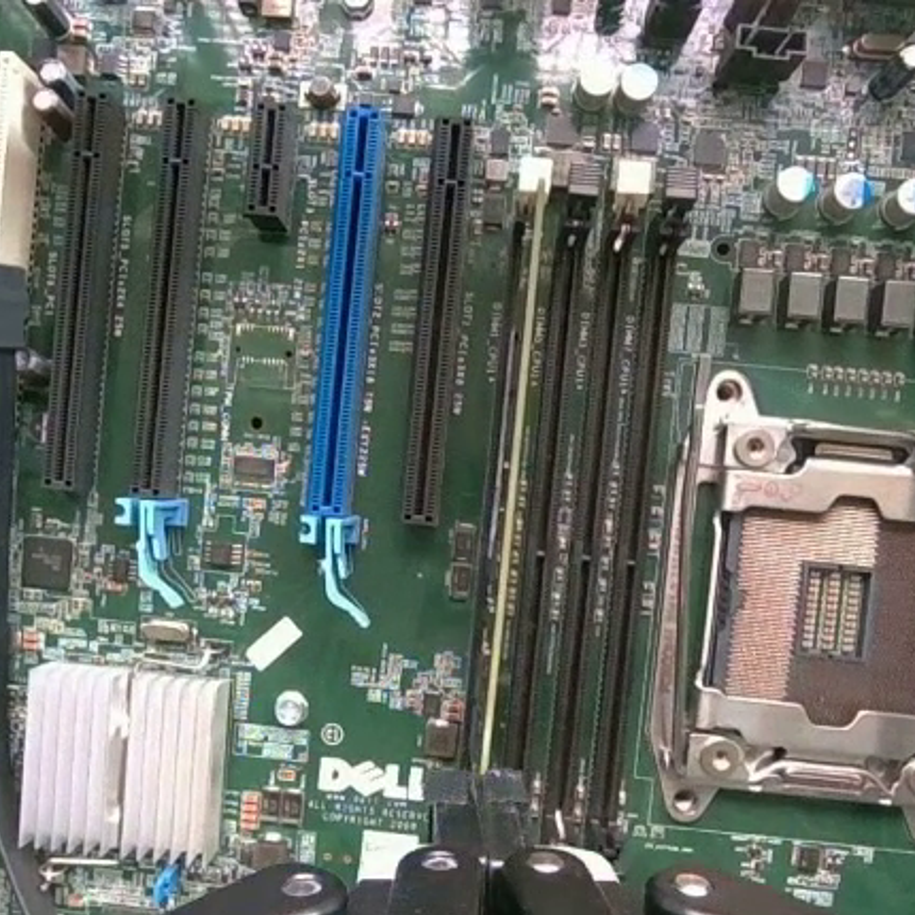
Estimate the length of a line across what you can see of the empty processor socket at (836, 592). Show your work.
True size ≈ 8.3 cm
Opposite edges: (817, 797), (853, 426)
Apparent size = √((853 - 817)² + (797 - 426)²) = 373 px
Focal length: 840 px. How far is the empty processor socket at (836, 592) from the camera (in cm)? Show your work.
Distance = focal length · true size / apparent size = 840 · 8.3 / 373 = 18.7 cm
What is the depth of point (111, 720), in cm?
18.9
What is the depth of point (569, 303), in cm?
18.8
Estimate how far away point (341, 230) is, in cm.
18.5
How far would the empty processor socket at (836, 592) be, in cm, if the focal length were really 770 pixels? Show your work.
Distance = focal length · true size / apparent size = 770 · 8.3 / 373 = 17.1 cm
